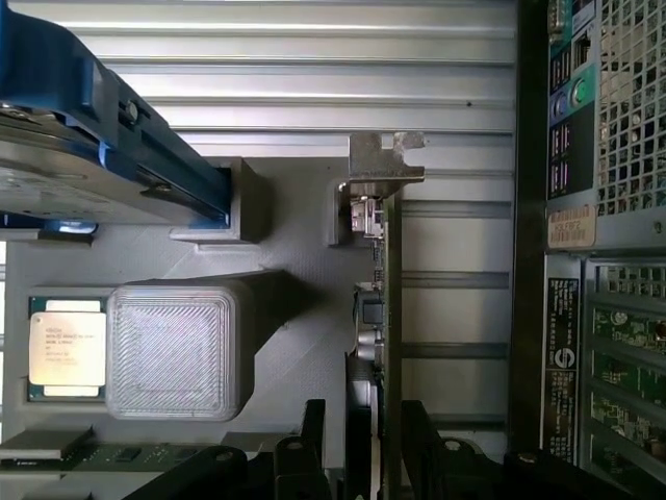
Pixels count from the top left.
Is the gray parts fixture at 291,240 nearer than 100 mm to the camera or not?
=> no
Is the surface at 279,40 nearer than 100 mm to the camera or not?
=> no
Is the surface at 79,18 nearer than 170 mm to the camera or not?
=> no
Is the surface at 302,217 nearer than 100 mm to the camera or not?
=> no
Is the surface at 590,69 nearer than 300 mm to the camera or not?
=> yes
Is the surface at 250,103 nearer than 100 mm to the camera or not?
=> no
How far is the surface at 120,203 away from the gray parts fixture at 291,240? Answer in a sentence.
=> The estimated distance from the gray parts fixture at 291,240 to the surface at 120,203 is 91 mm.
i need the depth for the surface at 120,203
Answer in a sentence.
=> The surface at 120,203 is at a depth of 158 mm.
